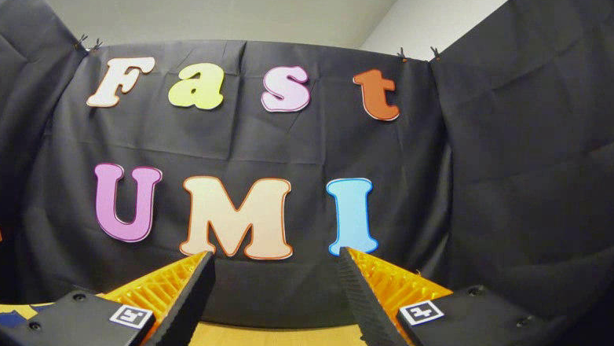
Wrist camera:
**Question:** What's the range from the camera to the point at column 403, row 237 in millimeters? Just the number.
**Answer:** 704

**Question:** What's the depth to the point at column 180, row 50 in millimeters? Just the number.
**Answer:** 653

**Question:** How distant is the point at column 276, row 2 from the point at column 180, row 50 in millimeters? Just the number.
**Answer:** 1011

